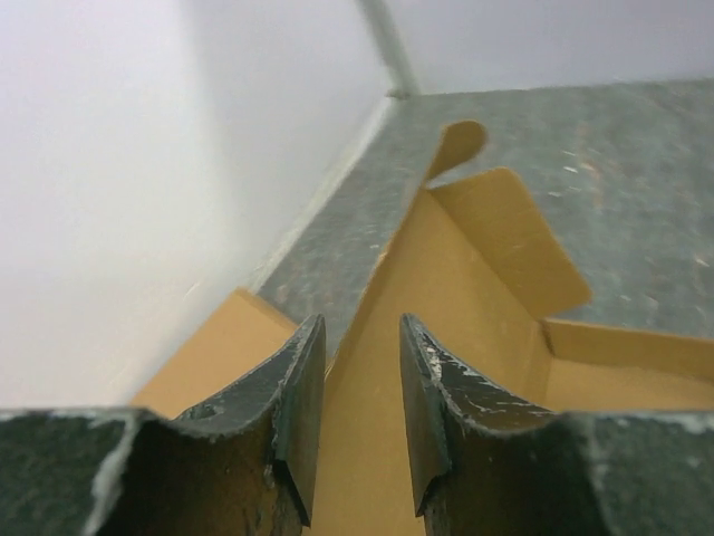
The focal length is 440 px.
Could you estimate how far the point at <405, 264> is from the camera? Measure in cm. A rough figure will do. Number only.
29
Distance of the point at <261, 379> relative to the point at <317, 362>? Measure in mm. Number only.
30
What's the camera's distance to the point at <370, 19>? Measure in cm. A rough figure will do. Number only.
81
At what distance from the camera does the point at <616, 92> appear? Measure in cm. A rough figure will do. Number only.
63
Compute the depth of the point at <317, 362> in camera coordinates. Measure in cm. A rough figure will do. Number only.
12
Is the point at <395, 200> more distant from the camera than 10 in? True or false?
true
